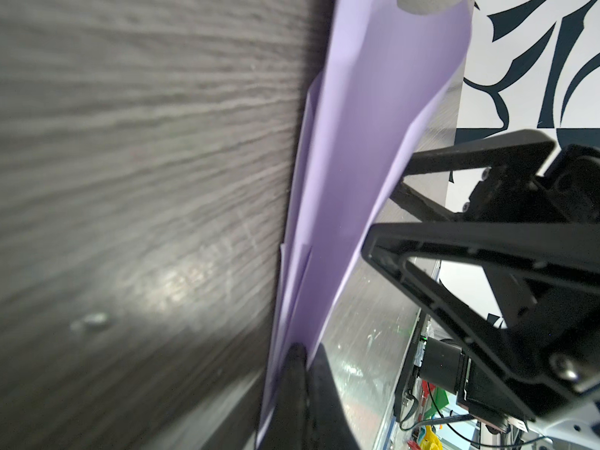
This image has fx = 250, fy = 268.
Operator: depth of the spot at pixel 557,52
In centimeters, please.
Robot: about 41.2 cm
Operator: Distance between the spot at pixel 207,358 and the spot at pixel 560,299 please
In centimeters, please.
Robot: about 10.5 cm
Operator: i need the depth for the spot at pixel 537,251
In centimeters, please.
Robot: about 6.7 cm
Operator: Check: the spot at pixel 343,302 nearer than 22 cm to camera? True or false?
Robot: true
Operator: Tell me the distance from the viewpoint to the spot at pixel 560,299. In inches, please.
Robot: about 3.1 in
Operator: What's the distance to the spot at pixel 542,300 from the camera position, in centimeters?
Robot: about 8.4 cm
